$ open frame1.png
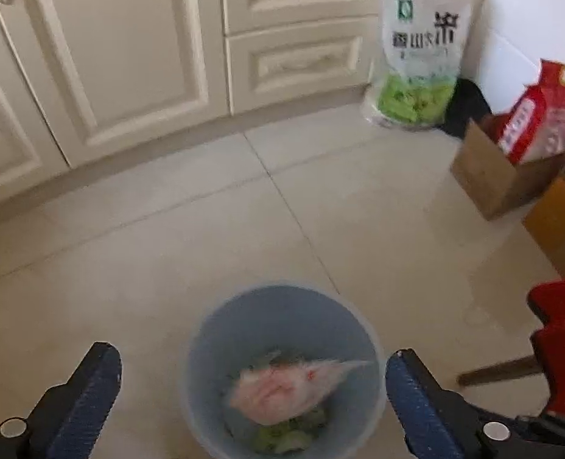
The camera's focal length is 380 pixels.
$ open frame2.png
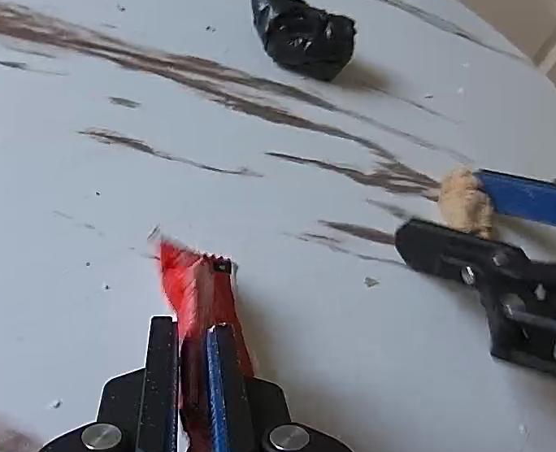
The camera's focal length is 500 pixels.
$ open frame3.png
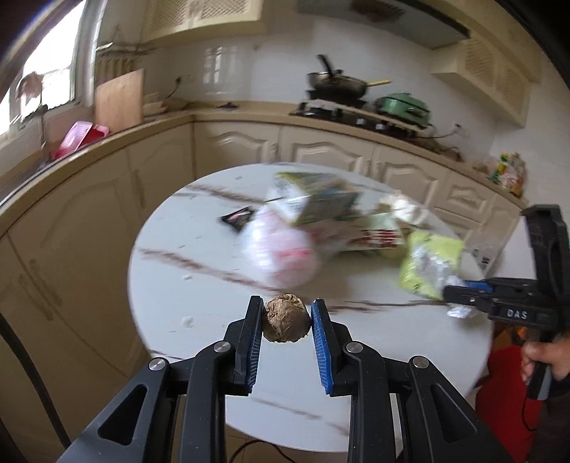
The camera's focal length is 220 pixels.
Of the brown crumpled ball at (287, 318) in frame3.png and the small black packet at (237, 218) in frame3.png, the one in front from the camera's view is the brown crumpled ball.
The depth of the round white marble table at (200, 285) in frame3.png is 19.2 cm.
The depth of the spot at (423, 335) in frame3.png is 16.9 cm.
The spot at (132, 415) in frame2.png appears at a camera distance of 7.9 cm.
